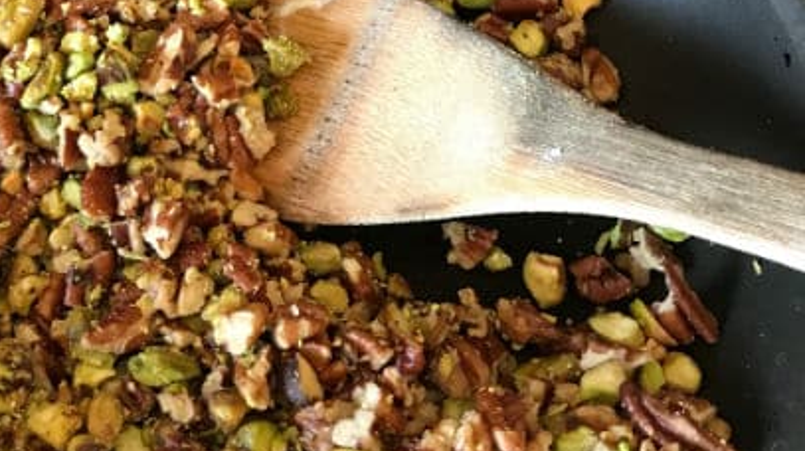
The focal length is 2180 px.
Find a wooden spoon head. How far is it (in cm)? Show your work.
Location: (392, 107)
Endpoints: (269, 8), (523, 206)
Size in the image = sqrt((523 - 269)^2 + (206 - 8)^2) = 322 px
Actual size: about 6.4 cm
Distance = focal length * actual size / size in the image = 2180 * 6.4 / 322 = 43.3 cm
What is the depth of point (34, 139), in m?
0.434
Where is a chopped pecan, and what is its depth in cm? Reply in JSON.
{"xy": [679, 428], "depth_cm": 39.9}
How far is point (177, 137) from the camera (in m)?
0.431
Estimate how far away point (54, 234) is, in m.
0.426
